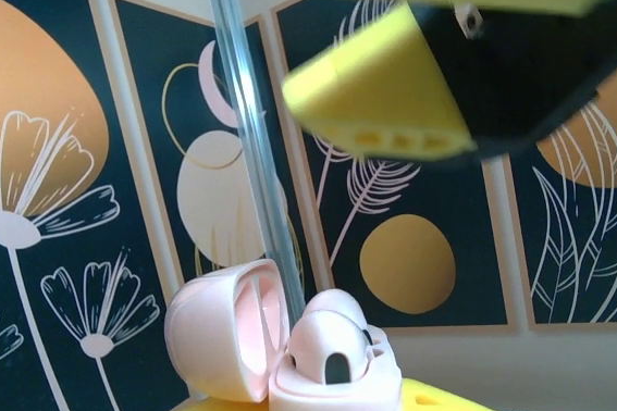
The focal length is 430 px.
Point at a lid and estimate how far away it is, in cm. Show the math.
Position in the image: (226, 319)
Endpoints: (213, 271), (246, 400)
Size in pixels = √((246 - 213)² + (400 - 271)²) = 133 px
Physical size ≈ 2.3 cm
Distance = focal length · physical size / size in pixels = 430 · 2.3 / 133 = 7.4 cm
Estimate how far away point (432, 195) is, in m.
0.715
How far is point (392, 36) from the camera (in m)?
0.149
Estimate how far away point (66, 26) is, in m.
0.564
